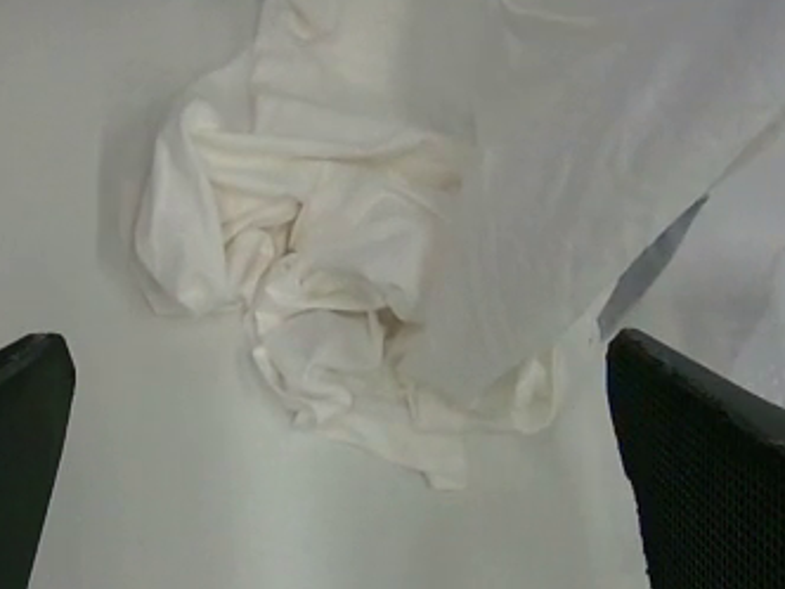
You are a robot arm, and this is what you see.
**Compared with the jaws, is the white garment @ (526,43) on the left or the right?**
right

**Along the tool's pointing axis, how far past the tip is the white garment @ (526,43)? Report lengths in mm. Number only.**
272

